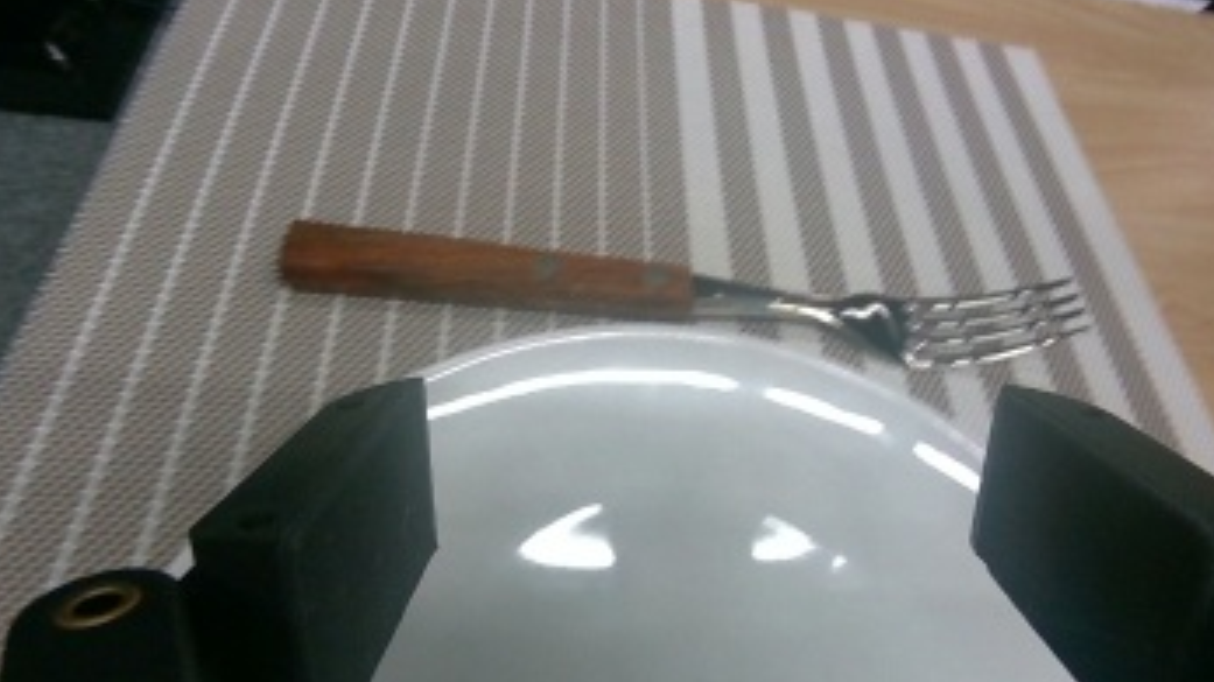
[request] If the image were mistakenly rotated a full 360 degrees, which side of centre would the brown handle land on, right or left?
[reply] Left
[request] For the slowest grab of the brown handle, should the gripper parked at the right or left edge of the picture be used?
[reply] Right
